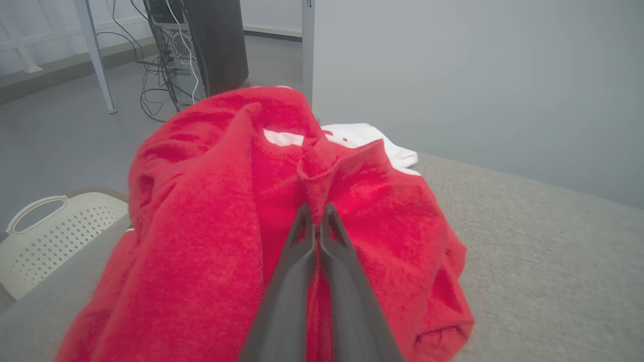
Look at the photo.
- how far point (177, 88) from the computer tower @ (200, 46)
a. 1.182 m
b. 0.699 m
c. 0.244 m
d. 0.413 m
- c.
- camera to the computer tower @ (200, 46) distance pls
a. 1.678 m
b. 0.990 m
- b.
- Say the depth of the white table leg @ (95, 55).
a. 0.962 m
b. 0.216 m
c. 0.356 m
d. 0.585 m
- a.
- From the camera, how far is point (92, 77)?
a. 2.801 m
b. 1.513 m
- b.
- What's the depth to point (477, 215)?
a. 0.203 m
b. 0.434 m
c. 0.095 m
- a.
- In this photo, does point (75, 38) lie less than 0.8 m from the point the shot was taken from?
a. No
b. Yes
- a.
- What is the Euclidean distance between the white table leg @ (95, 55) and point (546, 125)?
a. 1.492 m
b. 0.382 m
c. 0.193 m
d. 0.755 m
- a.
